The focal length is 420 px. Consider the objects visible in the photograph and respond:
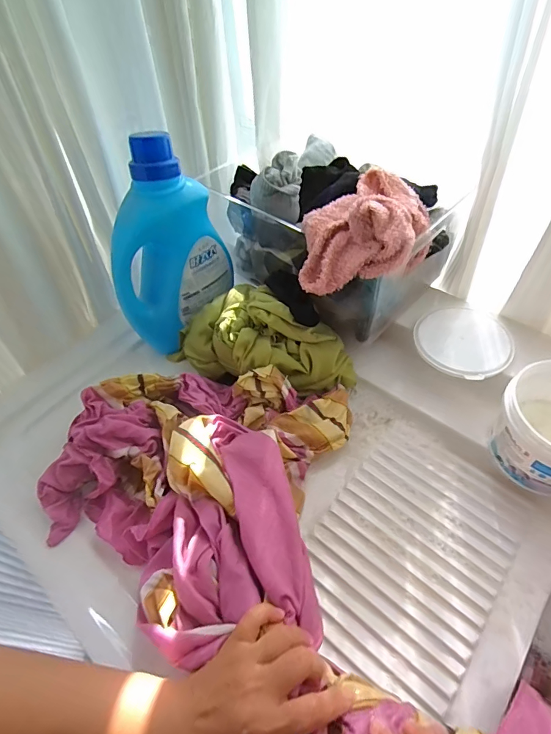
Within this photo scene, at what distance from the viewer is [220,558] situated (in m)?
0.396

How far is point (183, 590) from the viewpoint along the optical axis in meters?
0.383

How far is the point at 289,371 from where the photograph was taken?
1.796 ft

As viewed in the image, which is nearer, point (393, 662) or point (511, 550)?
point (393, 662)

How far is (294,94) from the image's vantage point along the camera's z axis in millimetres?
662

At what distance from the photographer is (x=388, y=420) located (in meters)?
0.572

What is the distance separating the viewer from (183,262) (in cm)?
56.7

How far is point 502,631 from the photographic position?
41.1 centimetres

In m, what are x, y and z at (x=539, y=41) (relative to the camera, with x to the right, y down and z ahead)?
(0.239, -0.294, 0.378)

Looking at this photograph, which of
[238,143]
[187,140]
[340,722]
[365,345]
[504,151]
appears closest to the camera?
[340,722]

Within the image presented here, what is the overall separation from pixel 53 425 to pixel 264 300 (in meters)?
0.365

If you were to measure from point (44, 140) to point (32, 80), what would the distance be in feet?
0.202

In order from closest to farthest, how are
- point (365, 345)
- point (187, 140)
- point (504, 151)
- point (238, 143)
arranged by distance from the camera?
point (504, 151) → point (365, 345) → point (187, 140) → point (238, 143)

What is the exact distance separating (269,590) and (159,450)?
20.7cm

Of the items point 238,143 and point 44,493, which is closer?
point 44,493

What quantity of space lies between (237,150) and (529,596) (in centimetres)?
78.0

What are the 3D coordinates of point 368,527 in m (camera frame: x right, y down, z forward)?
(0.106, 0.182, 0.474)

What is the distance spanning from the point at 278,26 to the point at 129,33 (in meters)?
0.202

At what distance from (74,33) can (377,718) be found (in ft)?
2.364

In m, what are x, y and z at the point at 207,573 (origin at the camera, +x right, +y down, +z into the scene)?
(-0.063, 0.193, 0.389)

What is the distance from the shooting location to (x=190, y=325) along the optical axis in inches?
24.05

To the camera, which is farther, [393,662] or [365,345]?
[365,345]

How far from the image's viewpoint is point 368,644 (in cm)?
40.6
